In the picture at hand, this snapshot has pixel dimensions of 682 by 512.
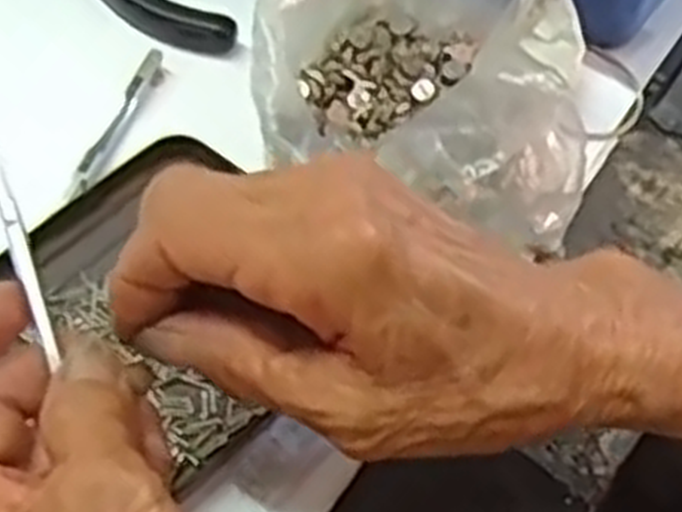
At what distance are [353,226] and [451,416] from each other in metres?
0.049

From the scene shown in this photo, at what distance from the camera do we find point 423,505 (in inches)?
11.96

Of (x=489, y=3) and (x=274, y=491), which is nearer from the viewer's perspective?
(x=274, y=491)

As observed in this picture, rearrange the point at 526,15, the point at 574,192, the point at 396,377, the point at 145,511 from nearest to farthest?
1. the point at 145,511
2. the point at 396,377
3. the point at 574,192
4. the point at 526,15

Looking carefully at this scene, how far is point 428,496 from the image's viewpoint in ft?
1.002

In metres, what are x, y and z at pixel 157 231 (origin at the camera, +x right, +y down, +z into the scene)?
(-0.041, -0.006, 0.256)

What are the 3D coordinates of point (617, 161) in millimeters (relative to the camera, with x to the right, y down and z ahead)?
(94, -32, 391)

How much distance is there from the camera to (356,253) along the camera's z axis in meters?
0.238

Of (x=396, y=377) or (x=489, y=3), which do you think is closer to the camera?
(x=396, y=377)

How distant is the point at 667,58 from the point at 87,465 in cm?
27.8

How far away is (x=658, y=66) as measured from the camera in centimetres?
41.2

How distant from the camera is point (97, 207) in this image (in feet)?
1.196

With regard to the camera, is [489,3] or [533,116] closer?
[533,116]

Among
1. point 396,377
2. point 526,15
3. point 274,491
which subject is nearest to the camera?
point 396,377

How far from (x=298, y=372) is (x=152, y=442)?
0.040 metres

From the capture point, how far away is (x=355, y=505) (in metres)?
0.301

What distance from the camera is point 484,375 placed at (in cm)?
25.2

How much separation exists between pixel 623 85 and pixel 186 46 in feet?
0.513

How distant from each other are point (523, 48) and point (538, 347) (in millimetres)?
155

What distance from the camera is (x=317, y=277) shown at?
23.9 centimetres

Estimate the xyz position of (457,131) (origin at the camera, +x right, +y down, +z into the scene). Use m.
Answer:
(0.036, -0.039, 0.356)

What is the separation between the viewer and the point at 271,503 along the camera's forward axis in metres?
0.306
